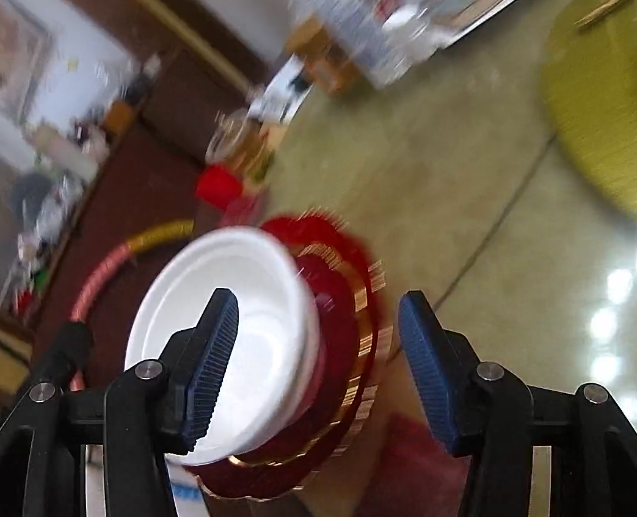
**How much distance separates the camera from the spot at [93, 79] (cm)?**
In this image, the depth of the spot at [93, 79] is roughly 108.6 cm.

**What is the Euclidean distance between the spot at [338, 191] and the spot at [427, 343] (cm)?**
The Euclidean distance from the spot at [338, 191] to the spot at [427, 343] measures 28.9 cm.

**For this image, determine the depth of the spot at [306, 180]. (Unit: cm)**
From the viewpoint of this photo, the spot at [306, 180] is 41.2 cm away.

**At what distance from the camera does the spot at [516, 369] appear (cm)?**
In camera coordinates, the spot at [516, 369] has a depth of 19.5 cm.

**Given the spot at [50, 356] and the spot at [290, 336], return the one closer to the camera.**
In this photo, of the spot at [50, 356] and the spot at [290, 336], the one closer to the camera is the spot at [50, 356].

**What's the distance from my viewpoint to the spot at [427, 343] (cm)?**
The z-distance from the camera to the spot at [427, 343] is 9.4 cm.

